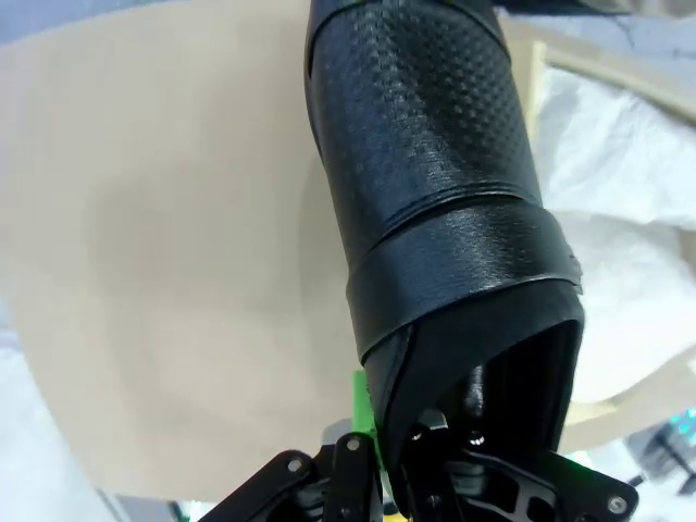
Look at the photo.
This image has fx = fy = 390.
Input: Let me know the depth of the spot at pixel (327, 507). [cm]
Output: Around 8.0 centimetres.
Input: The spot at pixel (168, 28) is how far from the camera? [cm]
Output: The spot at pixel (168, 28) sits about 25.6 centimetres away.
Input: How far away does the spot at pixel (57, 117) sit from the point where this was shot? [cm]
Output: It's roughly 26.7 centimetres from the lens.
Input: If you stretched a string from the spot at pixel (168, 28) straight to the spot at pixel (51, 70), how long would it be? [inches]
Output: About 4.8 inches apart.
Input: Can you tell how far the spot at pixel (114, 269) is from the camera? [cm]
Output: 33.1 centimetres.
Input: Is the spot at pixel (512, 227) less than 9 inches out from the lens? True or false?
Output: true
